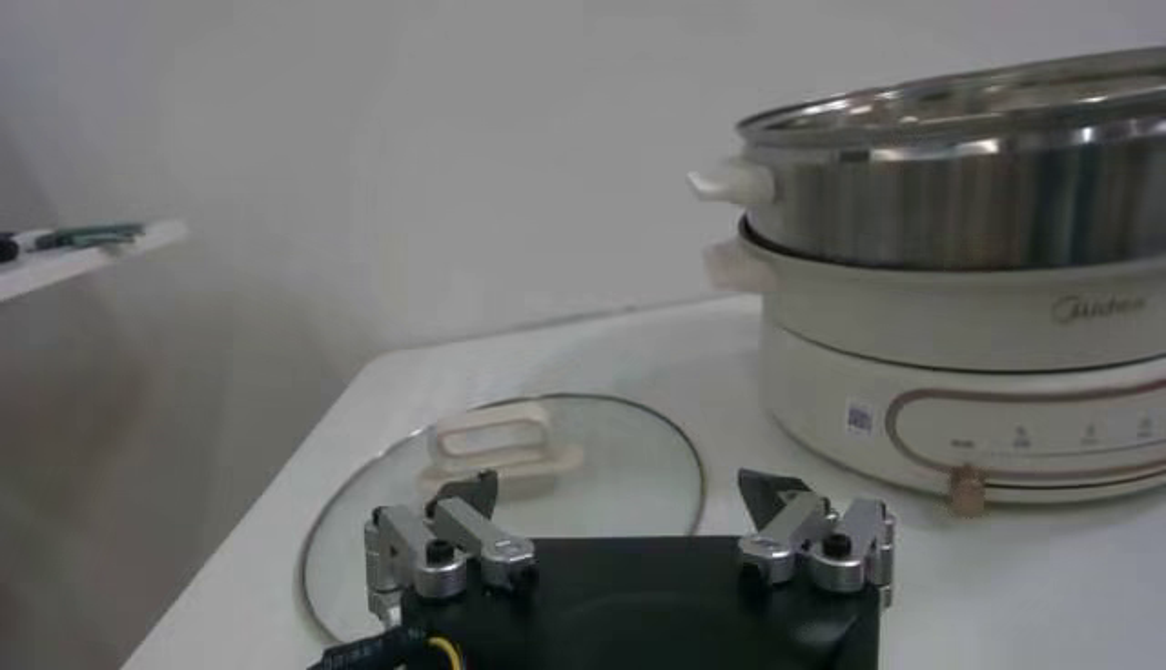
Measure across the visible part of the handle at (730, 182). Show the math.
True span ~ 5.3 cm
Opposite edges: (689, 182), (775, 182)
Span in the image = 775 - 689 = 86 px
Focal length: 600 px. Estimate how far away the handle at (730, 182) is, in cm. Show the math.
Depth = focal length * true span / span in the image = 600 * 5.3 / 86 = 37.0 cm
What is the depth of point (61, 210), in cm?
68.7
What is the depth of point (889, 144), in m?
0.284
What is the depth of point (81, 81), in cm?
63.3
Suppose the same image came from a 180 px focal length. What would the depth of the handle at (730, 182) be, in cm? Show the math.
Depth = focal length * true span / span in the image = 180 * 5.3 / 86 = 11.1 cm
